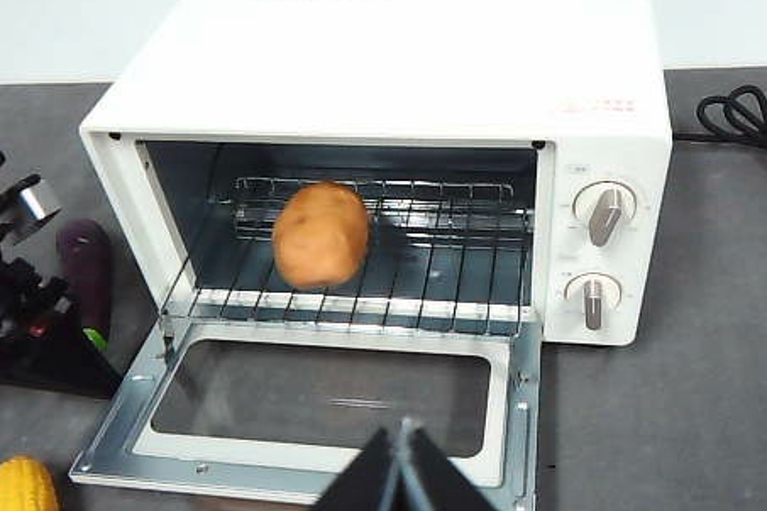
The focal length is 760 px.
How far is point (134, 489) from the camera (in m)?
0.52
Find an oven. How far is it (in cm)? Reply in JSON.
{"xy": [491, 114], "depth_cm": 45.2}
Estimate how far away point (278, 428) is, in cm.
55.3
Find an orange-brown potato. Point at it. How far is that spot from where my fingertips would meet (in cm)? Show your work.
Where the fingertips would meet: at (406, 444), depth ~ 13.4 cm
Orange-brown potato: at (322, 227), depth ~ 50.4 cm
Ahead = object depth - fingertip depth = 50.4 - 13.4 = 37.0 cm
Right of the fingertips ~ -5.6 cm
Down from the fingertips ~ -7.2 cm
Distance = sqrt(ahead**2 + right**2 + down**2) = sqrt(37.0**2 + (-5.6)**2 + (-7.2)**2) = 38.1 cm
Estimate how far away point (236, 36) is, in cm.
55.0
